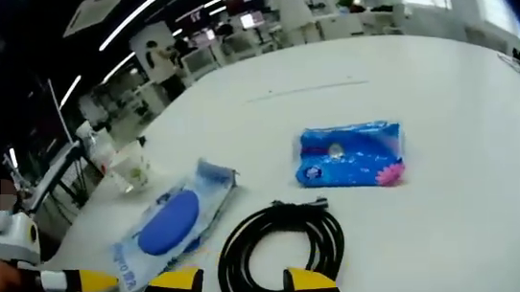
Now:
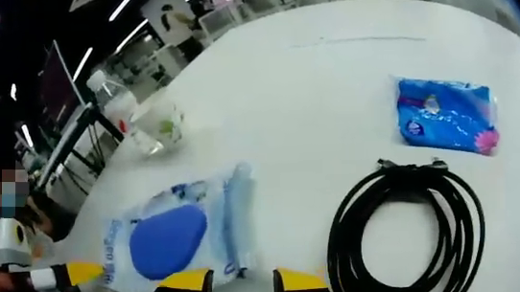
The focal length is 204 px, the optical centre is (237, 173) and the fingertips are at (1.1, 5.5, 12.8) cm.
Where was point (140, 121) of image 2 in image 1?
[117, 167]
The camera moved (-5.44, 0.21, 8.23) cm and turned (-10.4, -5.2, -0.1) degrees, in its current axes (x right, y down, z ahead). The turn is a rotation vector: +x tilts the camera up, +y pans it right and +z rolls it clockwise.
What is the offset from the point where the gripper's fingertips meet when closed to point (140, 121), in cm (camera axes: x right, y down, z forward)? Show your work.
Match in image 1: (117, 167)
Lens distortion: too large to triangulate
Depth ~ 24.9 cm
Right of the camera ~ -13.3 cm
Down from the camera ~ -7.2 cm
From the fingertips = (right, down, depth) - fingertips = (-13.3, -7.2, 24.9) - (1.1, 5.5, 12.8) = (-14.4, -12.7, 12.1) cm
Between the fingers? no
